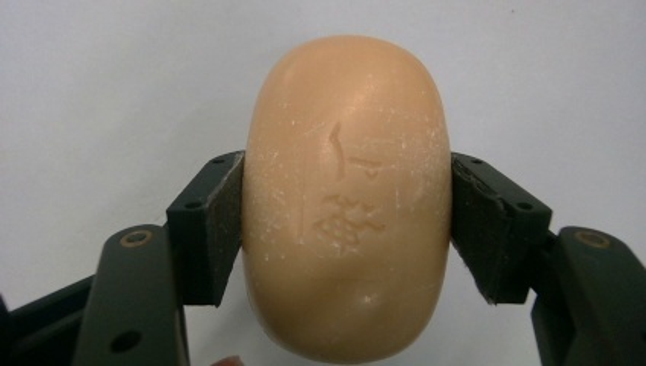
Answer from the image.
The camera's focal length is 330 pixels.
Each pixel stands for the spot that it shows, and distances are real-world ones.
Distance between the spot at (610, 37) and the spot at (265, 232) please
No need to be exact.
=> 204 millimetres
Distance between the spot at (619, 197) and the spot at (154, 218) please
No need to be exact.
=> 215 millimetres
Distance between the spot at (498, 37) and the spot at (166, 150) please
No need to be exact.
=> 170 millimetres
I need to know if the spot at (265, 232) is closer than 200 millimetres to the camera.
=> yes
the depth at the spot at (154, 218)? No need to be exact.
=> 143 millimetres
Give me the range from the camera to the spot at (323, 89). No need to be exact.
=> 80 millimetres
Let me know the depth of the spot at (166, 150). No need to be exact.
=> 148 millimetres
